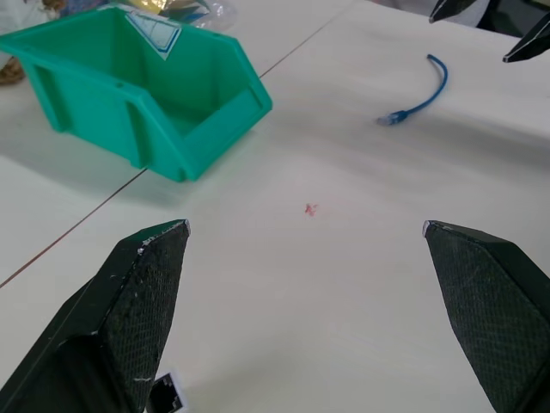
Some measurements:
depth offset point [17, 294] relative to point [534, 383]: 13.3 centimeters
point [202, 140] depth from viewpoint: 24.7 centimeters
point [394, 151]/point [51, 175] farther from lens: Point [394, 151]
